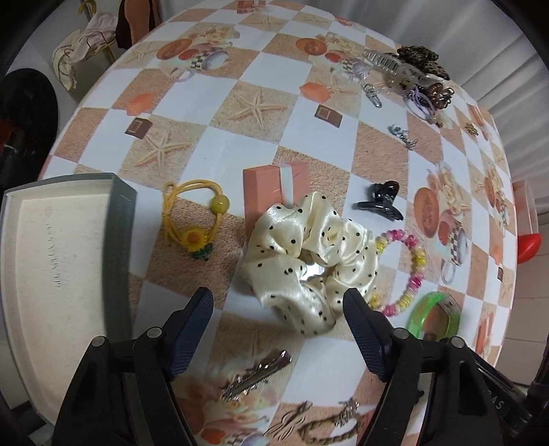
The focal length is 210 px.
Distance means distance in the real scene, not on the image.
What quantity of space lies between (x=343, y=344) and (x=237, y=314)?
0.280 ft

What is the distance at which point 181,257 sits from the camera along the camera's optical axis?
139 mm

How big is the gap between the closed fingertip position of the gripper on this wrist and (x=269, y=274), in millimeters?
32

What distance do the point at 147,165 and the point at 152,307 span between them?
11.2 centimetres

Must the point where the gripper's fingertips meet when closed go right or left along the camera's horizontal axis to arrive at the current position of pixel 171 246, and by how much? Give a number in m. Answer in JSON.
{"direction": "left", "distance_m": 0.076}

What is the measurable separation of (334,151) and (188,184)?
4.81 inches

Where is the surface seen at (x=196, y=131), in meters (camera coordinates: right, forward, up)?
(-0.067, 0.153, 0.086)

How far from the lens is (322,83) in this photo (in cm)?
18.1

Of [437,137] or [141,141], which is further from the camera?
[437,137]

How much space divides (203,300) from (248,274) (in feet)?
0.09

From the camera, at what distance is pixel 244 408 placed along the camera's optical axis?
127 mm

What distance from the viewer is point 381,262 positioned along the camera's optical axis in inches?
6.26

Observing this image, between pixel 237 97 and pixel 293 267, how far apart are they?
16.0 centimetres

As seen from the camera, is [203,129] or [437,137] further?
[437,137]

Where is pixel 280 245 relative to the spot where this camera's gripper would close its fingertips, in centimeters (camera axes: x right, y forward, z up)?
(0.2, -2.0, 2.9)

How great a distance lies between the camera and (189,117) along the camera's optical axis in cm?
15.4

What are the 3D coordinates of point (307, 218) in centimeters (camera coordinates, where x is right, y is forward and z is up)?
(1.6, 11.3, 0.9)

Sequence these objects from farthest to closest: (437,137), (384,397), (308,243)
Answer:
(437,137) > (308,243) > (384,397)

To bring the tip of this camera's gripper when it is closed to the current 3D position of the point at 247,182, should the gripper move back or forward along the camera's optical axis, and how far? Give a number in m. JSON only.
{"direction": "forward", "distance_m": 0.023}

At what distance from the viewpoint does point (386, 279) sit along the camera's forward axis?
0.517 feet

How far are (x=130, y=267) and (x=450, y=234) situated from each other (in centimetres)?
30.7

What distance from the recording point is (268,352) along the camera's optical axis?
5.42 inches

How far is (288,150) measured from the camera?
0.16m

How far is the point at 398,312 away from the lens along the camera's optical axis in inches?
6.00

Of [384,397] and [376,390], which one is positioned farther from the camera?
[376,390]

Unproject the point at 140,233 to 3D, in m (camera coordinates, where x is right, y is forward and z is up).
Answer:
(-0.103, 0.136, 0.001)

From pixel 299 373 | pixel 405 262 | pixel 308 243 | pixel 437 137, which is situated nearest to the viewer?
pixel 308 243
